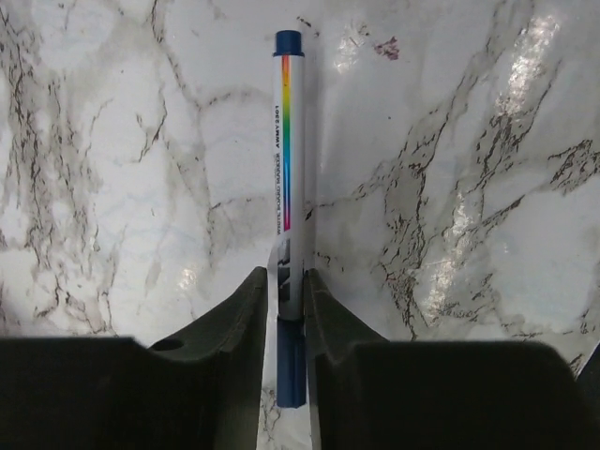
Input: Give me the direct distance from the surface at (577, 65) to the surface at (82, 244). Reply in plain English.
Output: I'd say 0.212 meters.
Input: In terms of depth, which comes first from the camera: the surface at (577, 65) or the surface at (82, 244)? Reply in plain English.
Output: The surface at (577, 65) is the nearer one.
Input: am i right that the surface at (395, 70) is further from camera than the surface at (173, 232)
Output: no
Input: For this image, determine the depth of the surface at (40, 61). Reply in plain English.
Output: About 0.156 meters from the camera.
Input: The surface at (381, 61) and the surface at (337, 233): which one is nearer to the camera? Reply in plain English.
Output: That would be the surface at (381, 61).
